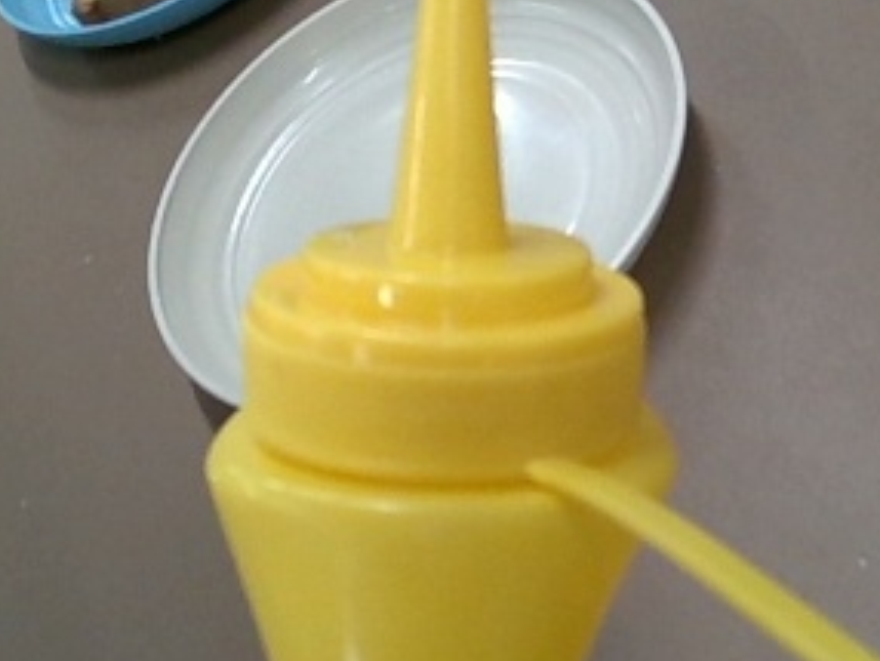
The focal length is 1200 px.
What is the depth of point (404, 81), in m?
0.455
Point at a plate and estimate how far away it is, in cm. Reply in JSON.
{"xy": [290, 158], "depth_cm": 45.2}
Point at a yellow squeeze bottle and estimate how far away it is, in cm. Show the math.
Location: (441, 348)
Edge pixels: (243, 410), (626, 562)
Apparent size = sqrt((626 - 243)**2 + (562 - 410)**2) = 412 px
Physical size ~ 3.9 cm
Distance from the camera = focal length * physical size / apparent size = 1200 * 3.9 / 412 = 11.4 cm
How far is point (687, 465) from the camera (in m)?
0.333
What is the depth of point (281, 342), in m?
0.108
